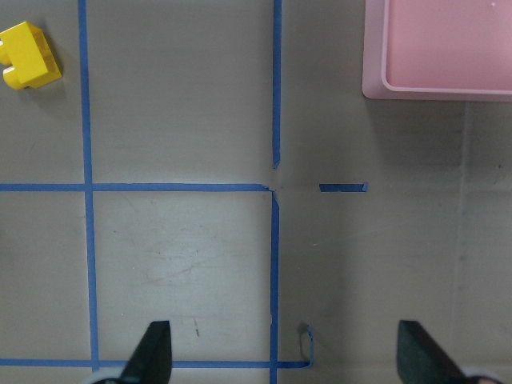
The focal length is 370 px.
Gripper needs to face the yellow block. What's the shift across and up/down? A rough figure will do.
28 cm to the left / 19 cm up
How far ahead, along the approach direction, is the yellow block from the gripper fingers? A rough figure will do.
29 cm
